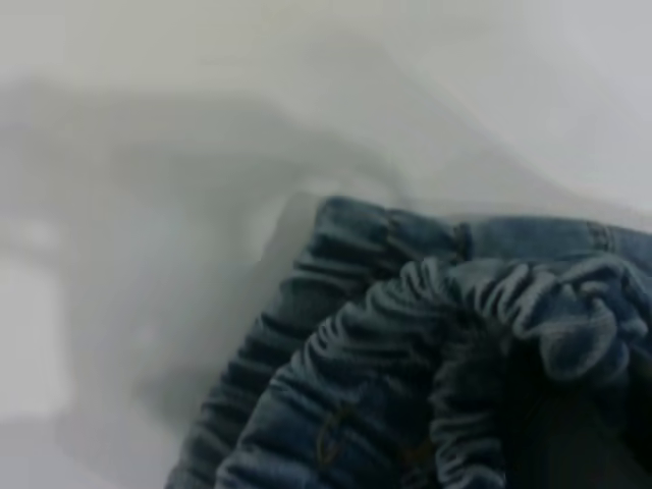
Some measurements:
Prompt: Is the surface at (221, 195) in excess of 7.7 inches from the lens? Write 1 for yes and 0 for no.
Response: 1

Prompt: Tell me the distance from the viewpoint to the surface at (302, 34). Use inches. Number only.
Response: 10.4

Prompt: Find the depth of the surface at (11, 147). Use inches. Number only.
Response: 9.0

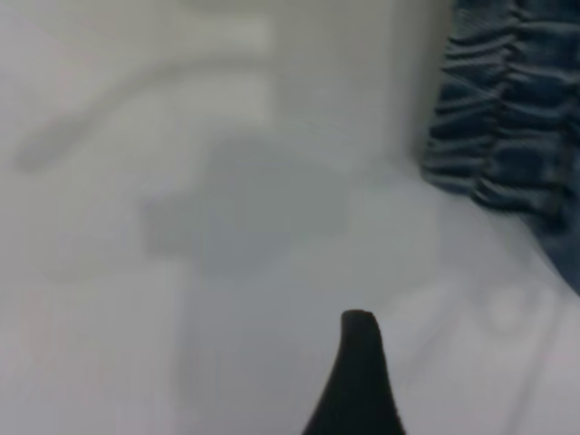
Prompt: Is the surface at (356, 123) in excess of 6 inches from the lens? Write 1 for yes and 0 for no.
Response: 1

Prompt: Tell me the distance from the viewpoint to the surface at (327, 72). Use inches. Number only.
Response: 10.2

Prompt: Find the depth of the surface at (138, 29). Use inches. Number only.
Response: 9.8

